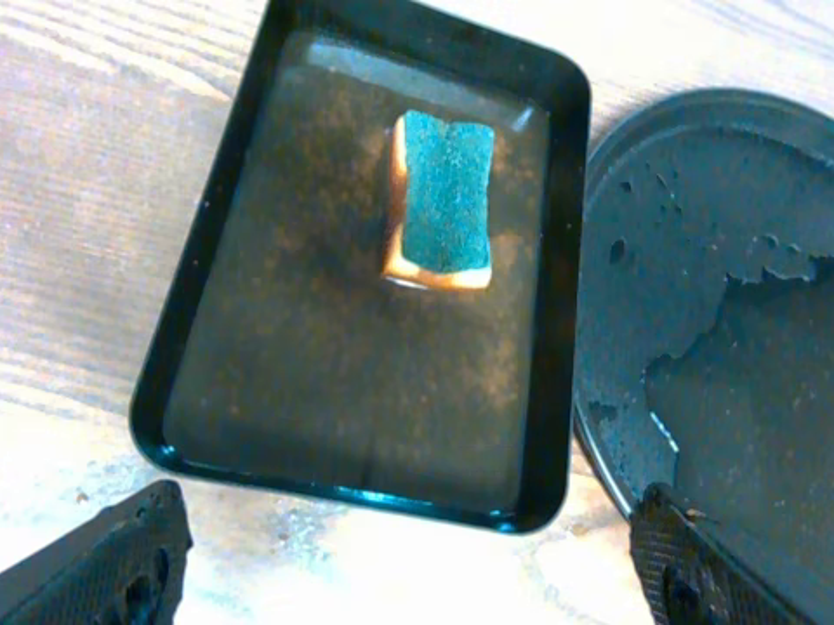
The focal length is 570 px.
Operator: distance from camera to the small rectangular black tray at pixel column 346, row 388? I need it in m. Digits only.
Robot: 0.274
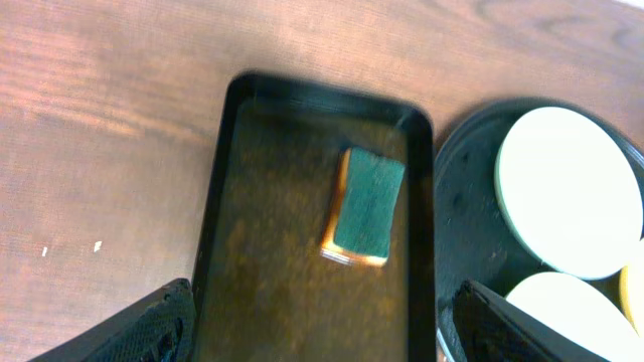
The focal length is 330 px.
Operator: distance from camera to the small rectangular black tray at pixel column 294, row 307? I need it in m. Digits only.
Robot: 0.265
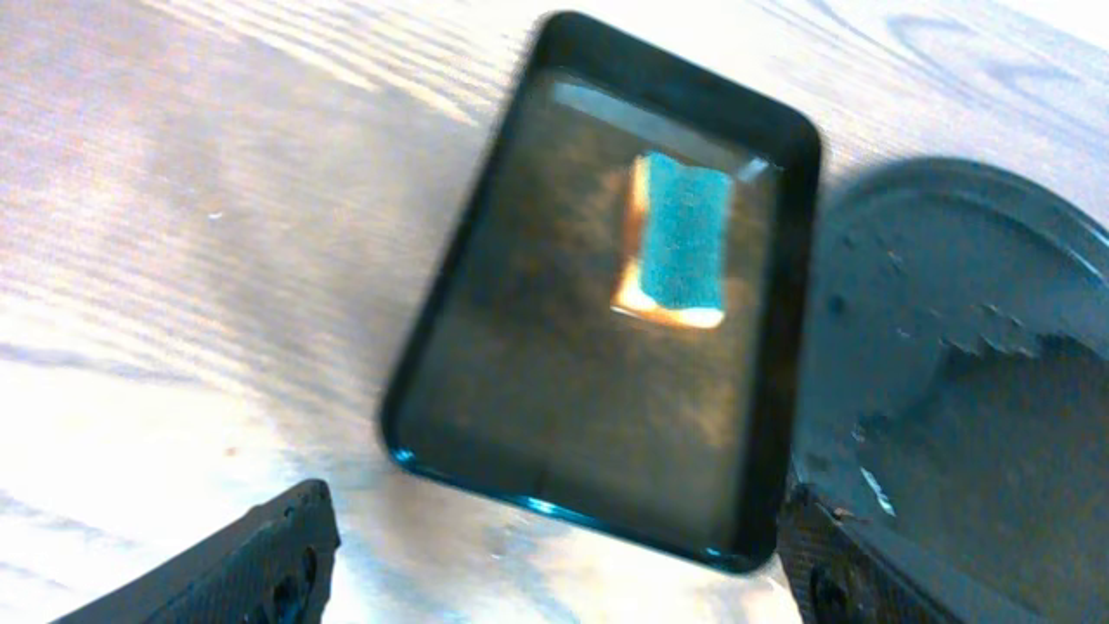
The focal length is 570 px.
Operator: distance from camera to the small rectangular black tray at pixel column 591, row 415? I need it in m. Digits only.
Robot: 0.281
